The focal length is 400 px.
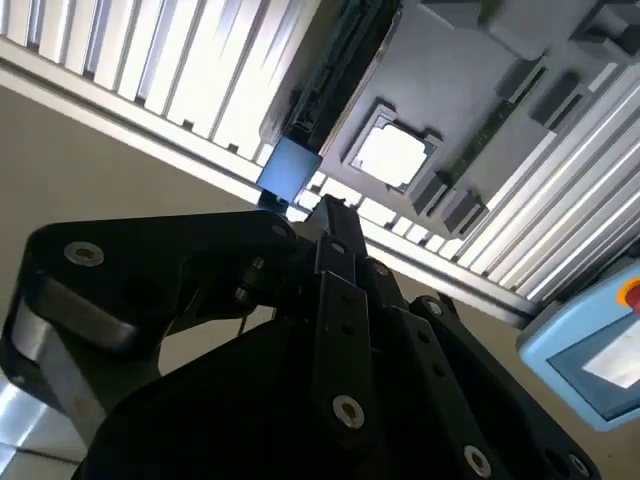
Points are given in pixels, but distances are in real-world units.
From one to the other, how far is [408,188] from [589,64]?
0.159 metres

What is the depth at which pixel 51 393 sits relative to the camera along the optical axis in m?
0.075

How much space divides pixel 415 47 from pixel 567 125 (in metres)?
0.145

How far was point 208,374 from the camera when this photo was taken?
0.070m

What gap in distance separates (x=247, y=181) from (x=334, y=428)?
31.1 centimetres

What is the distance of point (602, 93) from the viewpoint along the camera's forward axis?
30.5cm

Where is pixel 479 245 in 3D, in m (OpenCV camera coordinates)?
(0.156, 0.007, 0.383)

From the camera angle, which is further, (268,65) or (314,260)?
(268,65)

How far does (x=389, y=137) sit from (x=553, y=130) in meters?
0.122

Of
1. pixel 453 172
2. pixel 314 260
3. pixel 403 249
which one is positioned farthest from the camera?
pixel 403 249

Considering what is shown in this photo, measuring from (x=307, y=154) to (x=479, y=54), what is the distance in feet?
0.633

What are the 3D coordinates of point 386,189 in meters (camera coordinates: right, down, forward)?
(0.059, -0.042, 0.343)

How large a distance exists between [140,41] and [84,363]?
29.9cm

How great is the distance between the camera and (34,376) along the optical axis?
75 millimetres

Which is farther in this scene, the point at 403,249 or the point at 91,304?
the point at 403,249

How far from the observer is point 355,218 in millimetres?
160

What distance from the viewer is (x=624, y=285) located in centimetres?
35.8

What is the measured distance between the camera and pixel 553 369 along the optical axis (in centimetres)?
42.0

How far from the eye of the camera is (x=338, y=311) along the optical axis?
9.0cm

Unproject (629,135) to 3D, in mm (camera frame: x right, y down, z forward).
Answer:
(256, -84, 323)

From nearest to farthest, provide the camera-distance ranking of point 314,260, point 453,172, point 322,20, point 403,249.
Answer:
point 314,260 < point 322,20 < point 453,172 < point 403,249

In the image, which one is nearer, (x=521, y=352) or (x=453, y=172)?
(x=453, y=172)

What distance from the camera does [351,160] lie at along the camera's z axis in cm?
32.4
